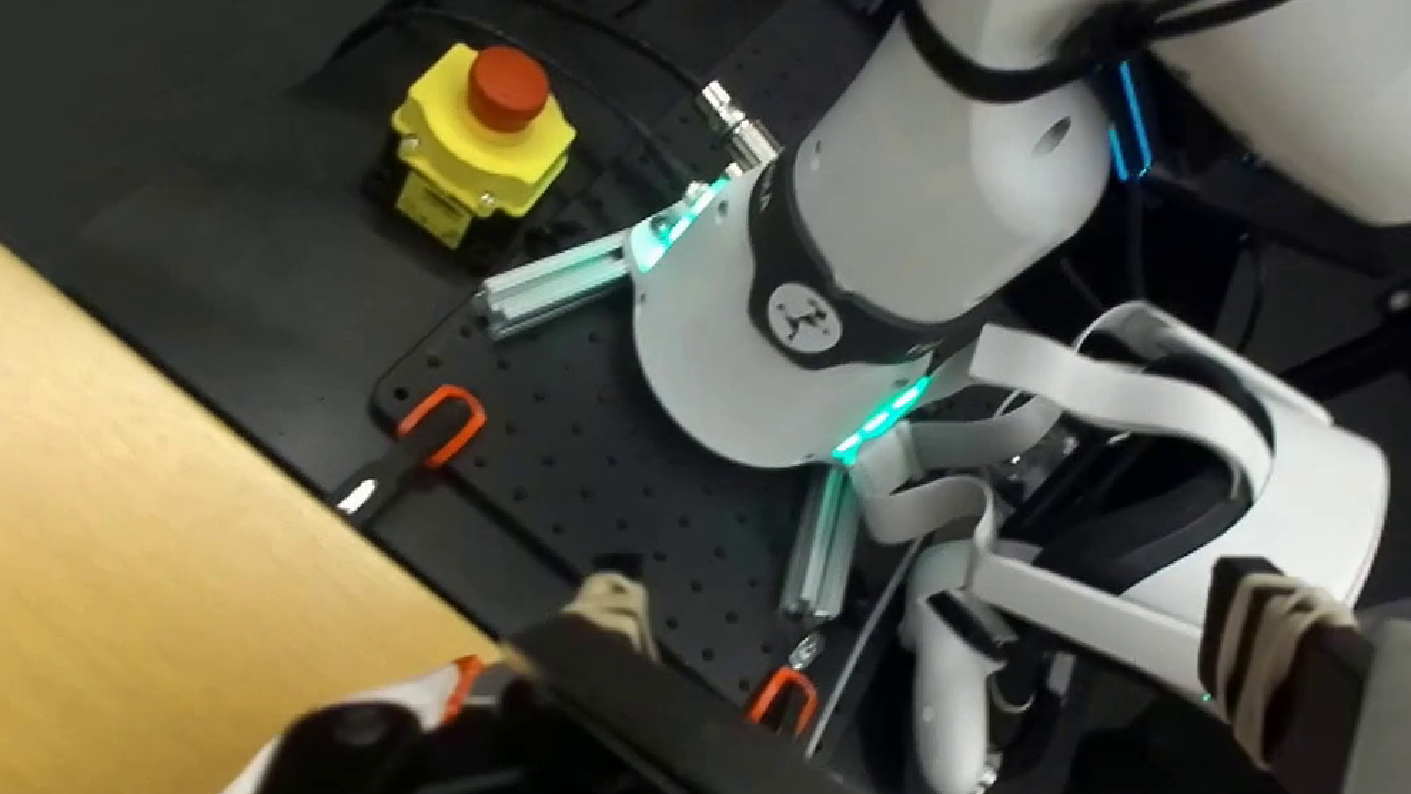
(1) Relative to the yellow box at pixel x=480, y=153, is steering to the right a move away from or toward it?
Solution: Away from.
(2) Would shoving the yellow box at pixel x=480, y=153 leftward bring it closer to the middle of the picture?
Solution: No.
